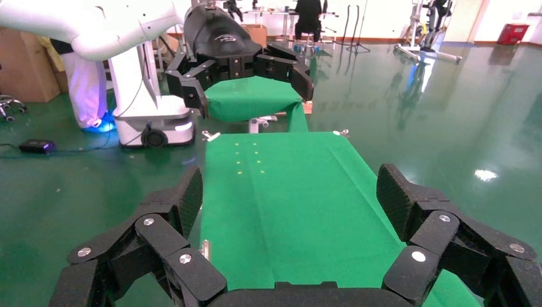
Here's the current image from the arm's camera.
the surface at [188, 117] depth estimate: 1.95 m
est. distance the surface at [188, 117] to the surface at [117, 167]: 0.55 m
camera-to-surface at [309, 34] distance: 4.41 m
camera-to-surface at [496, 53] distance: 4.39 m
